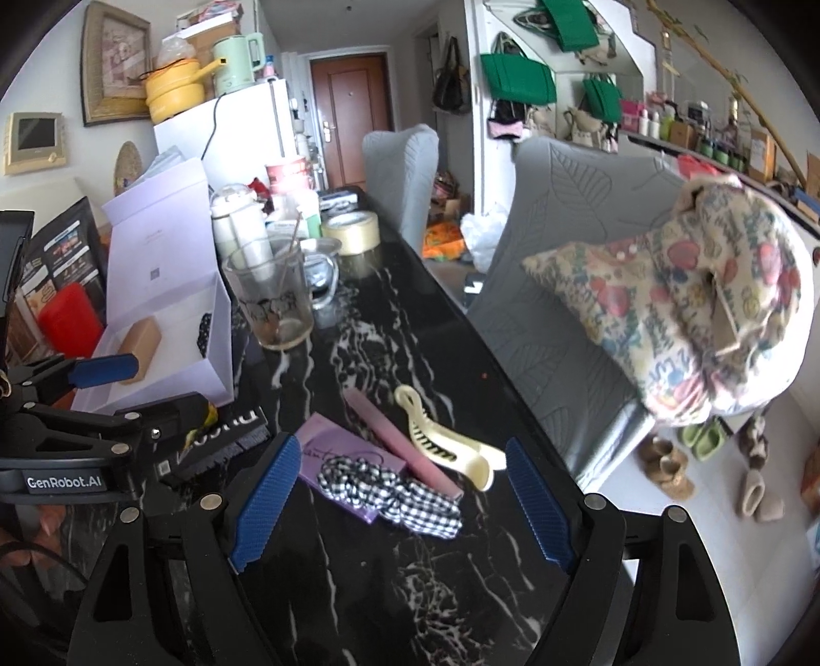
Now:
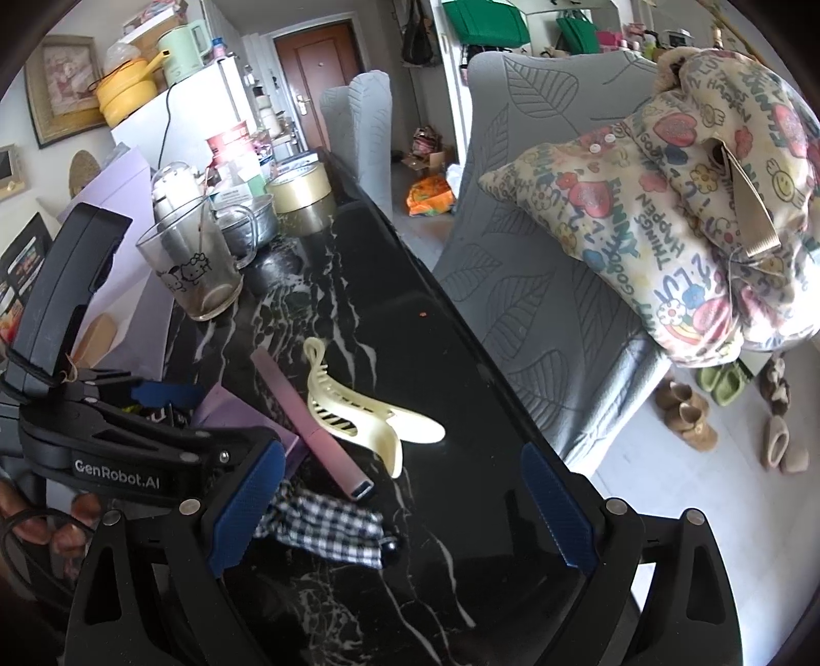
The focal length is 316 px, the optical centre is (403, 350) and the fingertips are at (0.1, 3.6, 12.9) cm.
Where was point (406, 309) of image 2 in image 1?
[471, 370]
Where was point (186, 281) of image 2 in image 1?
[272, 313]
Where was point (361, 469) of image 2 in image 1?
[457, 485]
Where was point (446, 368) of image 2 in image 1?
[505, 418]
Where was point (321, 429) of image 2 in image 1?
[424, 456]
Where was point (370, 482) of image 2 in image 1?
[462, 494]
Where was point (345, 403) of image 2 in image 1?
[450, 440]
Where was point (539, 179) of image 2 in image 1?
[576, 277]
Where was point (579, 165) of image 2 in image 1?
[607, 270]
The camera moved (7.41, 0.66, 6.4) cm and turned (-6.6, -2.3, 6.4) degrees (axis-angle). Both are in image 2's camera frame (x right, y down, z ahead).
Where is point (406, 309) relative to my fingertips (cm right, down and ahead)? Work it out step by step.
Same point in image 1: (471, 370)
Lens distortion: small
Corrected for the turn = (471, 370) rotated by (6.6, 2.3, -6.4) degrees = (484, 325)
Shift in x = 484 - 406 = 78 px
Pixels from centre = 484 - 403 = 81 px
Depth = (focal length · move right - pixels from centre · move ahead) / shift = (316 · 7.41 - 81 · 6.4) / 78 = (2341.56 - 518.4) / 78 = 1823.16 / 78 = 23.4 cm
Right of the camera = (x - centre x) · depth / focal length = (406 - 403) · 23.4 / 316 = 0.2 cm
Down from the camera = (y - centre y) · depth / focal length = (309 - 350) · 23.4 / 316 = -3.0 cm
From the fingertips = (right, down, depth) - fingertips = (0.2, -3.0, 23.4) - (0.1, 3.6, 12.9) = (0.1, -6.6, 10.5) cm
Between the fingers? no
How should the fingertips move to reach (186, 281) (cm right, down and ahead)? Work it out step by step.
Same point in image 1: (272, 313)
Lens distortion: too large to triangulate
Depth ≈ 23.8 cm
Right of the camera ≈ -20.0 cm
Down from the camera ≈ -6.4 cm
From the fingertips = (right, down, depth) - fingertips = (-20.0, -6.4, 23.8) - (0.1, 3.6, 12.9) = (-20.1, -10.0, 10.9) cm
Between the fingers? no
